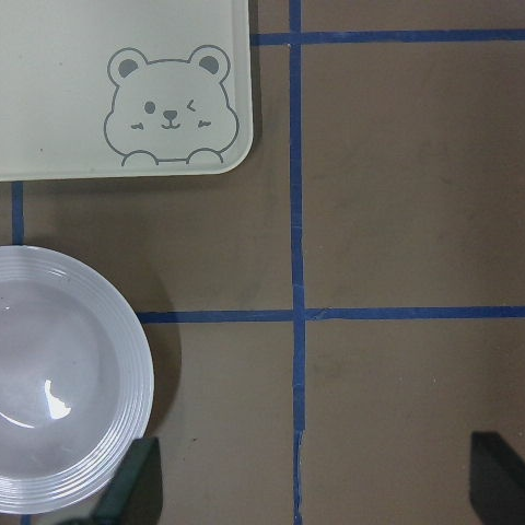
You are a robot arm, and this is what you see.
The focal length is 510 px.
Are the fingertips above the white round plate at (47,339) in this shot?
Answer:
No.
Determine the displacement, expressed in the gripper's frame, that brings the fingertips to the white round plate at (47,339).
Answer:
21.0 centimetres left, 4.0 centimetres down, 27.7 centimetres forward.
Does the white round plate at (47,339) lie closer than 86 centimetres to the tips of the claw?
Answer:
Yes.
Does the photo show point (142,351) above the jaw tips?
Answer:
Yes.
